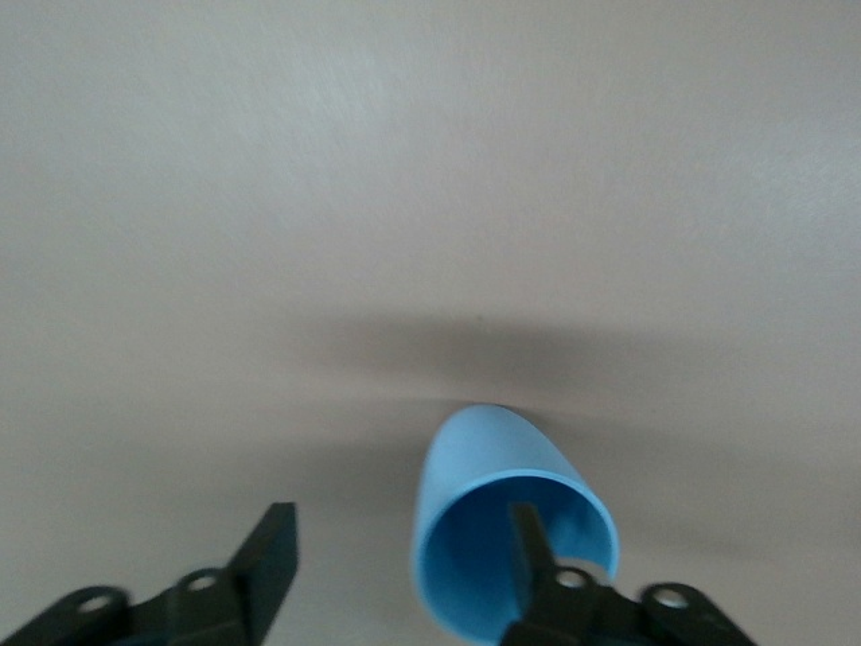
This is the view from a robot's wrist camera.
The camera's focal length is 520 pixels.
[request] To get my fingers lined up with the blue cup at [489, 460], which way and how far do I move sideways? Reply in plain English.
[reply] The left/right gap between the gripper fingers and the blue cup at [489, 460] measures 3.0 centimeters right.
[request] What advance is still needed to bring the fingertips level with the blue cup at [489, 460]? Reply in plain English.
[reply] Projected onto the approach axis, the distance from the fingertips to the blue cup at [489, 460] comes to 2.4 centimeters.
